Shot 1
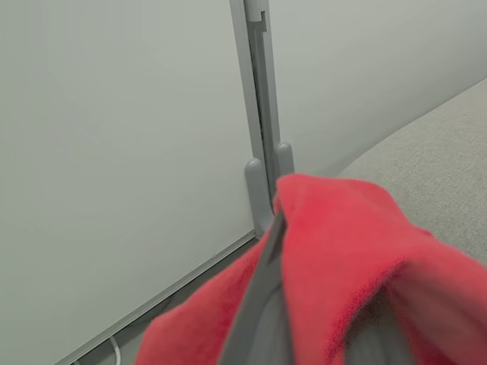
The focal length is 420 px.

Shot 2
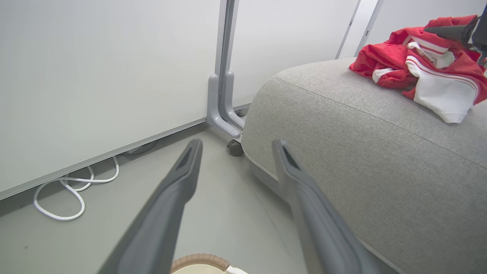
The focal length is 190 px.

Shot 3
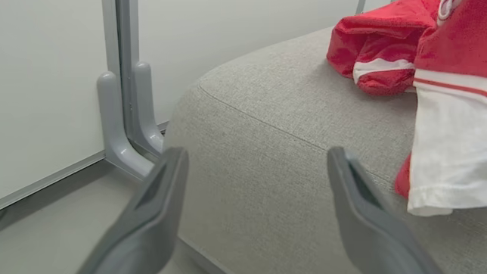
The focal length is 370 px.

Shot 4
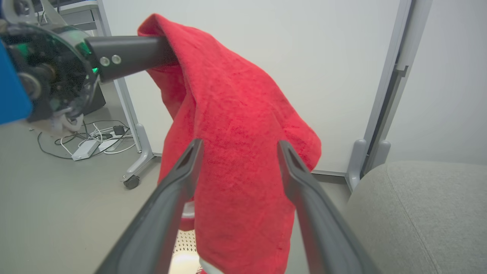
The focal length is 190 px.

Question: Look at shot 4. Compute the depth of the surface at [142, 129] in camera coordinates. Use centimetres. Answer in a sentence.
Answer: The range from the camera to the surface at [142, 129] is 88.6 cm.

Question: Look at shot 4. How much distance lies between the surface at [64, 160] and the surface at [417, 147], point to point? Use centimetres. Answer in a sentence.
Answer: The actual distance between the surface at [64, 160] and the surface at [417, 147] is close to 174.2 cm.

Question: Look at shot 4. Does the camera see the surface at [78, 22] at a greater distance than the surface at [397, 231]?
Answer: Yes

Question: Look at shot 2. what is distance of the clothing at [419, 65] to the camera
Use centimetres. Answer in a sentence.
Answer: From where the picture was taken, the clothing at [419, 65] is about 30.2 cm away.

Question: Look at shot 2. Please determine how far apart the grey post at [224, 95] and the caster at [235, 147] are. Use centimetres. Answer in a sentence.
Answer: The caster at [235, 147] lies at a distance from the grey post at [224, 95] of about 21.1 cm.

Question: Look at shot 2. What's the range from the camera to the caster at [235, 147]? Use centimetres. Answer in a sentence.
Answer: The caster at [235, 147] sits 66.1 cm from the camera.

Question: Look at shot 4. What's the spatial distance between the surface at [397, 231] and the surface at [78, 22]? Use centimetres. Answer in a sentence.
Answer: The vector from the surface at [397, 231] to the surface at [78, 22] has a length of 135.4 cm.

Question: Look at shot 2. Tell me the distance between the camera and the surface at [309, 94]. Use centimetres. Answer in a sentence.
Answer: Along the camera's viewing axis, the surface at [309, 94] is 35.8 cm out.

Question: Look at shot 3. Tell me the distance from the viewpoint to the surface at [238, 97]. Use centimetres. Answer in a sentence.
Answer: The surface at [238, 97] sits 43.8 cm from the camera.

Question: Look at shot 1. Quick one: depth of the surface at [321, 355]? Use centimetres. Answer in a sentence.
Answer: Relative to the camera, the surface at [321, 355] sits at a depth of 6.3 cm.

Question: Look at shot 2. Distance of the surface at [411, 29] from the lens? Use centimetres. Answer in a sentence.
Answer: The depth of the surface at [411, 29] is 32.8 cm.

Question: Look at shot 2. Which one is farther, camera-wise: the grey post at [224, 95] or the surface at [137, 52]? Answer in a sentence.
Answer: In terms of distance to the camera, between the grey post at [224, 95] and the surface at [137, 52] the larger belongs to the grey post at [224, 95].

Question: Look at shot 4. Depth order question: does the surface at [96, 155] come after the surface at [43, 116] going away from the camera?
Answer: Yes

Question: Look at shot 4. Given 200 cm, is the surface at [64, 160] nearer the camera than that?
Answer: Yes

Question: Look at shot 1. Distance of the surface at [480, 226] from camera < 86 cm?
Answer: Yes

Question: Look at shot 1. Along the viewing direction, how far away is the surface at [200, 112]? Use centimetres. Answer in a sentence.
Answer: The image puts the surface at [200, 112] at a depth of 69.8 cm.

